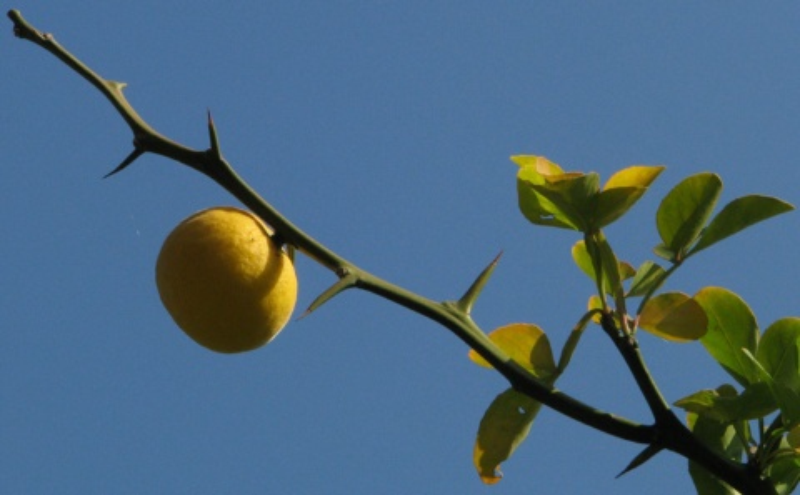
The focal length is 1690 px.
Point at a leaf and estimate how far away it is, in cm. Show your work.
Pixel: (740, 217)
Edge pixels: (692, 249), (782, 200)
Span in pixels = √((782 - 692)² + (249 - 200)²) = 102 px
Physical span ≈ 3.0 cm
Distance from the camera = focal length · physical span / span in pixels = 1690 · 3.0 / 102 = 49.7 cm
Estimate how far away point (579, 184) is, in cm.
47.2
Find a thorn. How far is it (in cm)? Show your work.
Pixel: (477, 287)
Edge pixels: (460, 309), (502, 252)
Span in pixels = √((502 - 460)² + (309 - 252)²) = 71 px
Physical span ≈ 1.9 cm
Distance from the camera = focal length · physical span / span in pixels = 1690 · 1.9 / 71 = 45.2 cm
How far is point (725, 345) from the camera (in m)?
0.505
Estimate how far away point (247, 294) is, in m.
0.504
